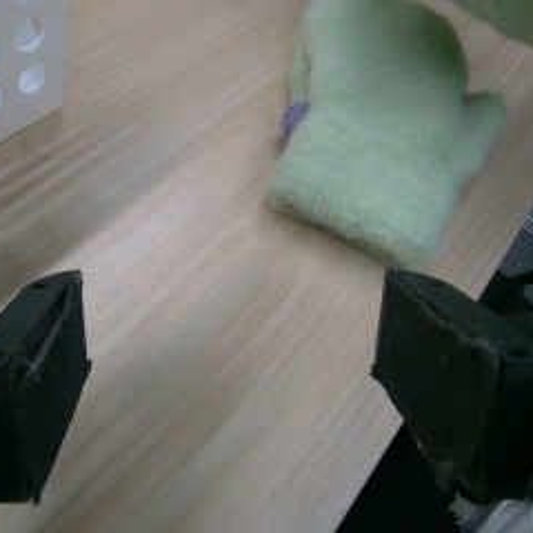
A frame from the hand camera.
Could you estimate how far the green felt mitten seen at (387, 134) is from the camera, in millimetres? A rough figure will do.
165
